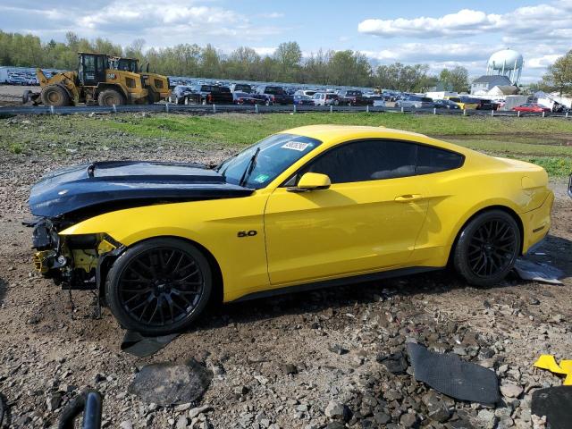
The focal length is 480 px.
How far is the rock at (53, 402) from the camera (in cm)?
294.7
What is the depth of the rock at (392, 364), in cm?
348.6
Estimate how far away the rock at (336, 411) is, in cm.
293.9
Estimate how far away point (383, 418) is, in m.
2.912
